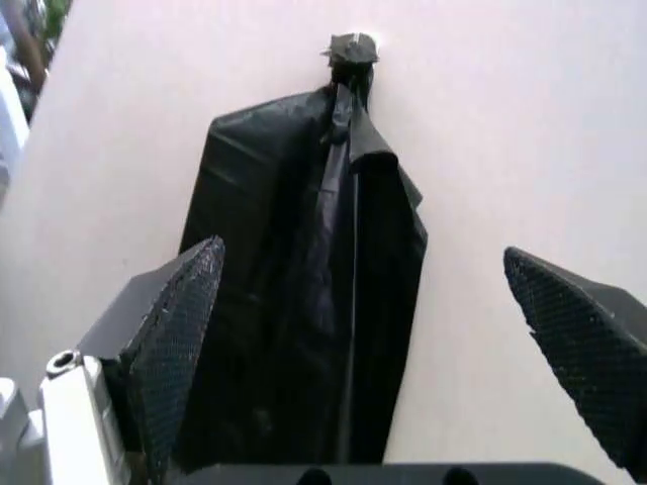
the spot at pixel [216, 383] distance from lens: 0.415 metres
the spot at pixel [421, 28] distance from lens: 0.467 metres
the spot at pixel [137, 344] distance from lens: 0.070 metres
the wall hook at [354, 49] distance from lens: 0.434 metres
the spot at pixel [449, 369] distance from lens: 0.398 metres
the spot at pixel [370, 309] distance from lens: 0.382 metres
